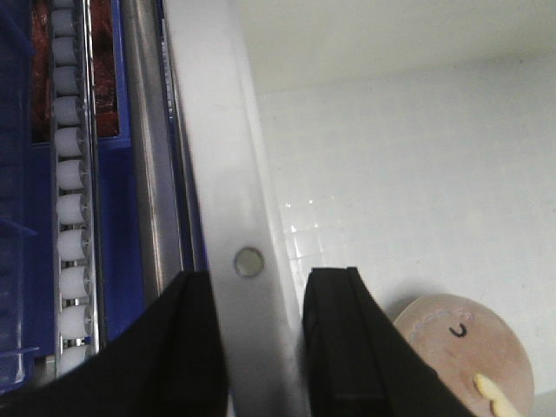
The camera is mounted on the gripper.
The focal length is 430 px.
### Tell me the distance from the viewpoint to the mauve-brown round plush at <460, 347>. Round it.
Estimated at 0.26 m.

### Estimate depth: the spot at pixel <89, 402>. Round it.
Estimated at 0.06 m.

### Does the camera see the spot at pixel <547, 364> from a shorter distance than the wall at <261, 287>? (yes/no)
no

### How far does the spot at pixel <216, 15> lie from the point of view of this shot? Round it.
I'd estimate 0.09 m.

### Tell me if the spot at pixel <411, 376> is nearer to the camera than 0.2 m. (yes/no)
yes

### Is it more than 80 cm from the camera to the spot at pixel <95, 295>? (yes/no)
no

